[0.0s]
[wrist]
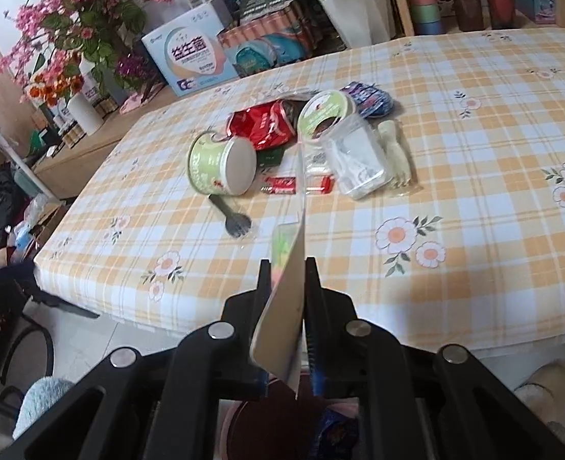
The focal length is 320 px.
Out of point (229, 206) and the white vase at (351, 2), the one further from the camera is the white vase at (351, 2).
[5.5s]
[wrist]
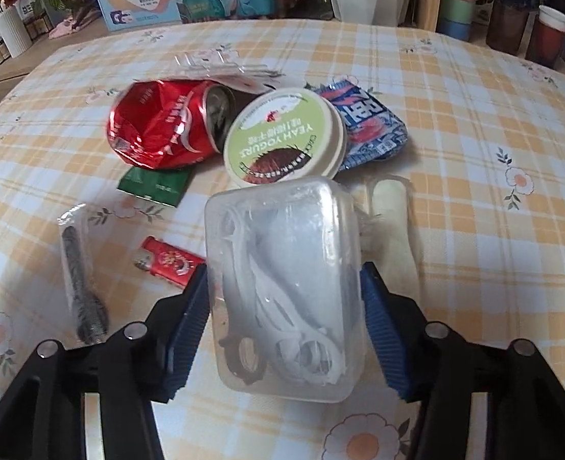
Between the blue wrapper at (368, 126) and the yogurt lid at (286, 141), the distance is 2.7 inches.
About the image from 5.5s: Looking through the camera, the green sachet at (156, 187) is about 8.8 inches away.
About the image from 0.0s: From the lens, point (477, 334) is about 7.8 inches away.
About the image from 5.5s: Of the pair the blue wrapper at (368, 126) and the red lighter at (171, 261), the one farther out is the blue wrapper.
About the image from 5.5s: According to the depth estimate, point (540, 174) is 8.3 inches from the camera.
